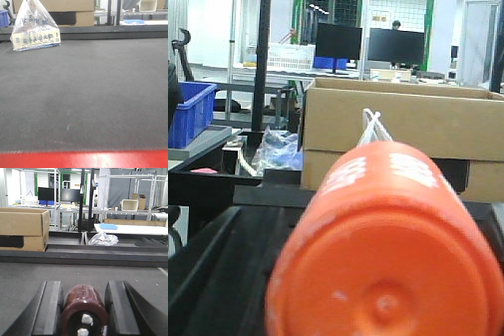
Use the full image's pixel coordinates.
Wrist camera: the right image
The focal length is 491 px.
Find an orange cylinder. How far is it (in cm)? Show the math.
Pixel: (389, 279)
Edge pixels: (285, 245), (488, 245)
Span in the image = 488 - 285 = 203 px
True span ≈ 3.4 cm
Distance = focal length * true span / span in the image = 491 * 3.4 / 203 = 8.2 cm
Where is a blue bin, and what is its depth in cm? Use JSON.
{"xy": [189, 114], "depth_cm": 143.0}
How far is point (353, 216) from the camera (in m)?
0.081
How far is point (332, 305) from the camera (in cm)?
7.9
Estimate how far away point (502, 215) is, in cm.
9.6
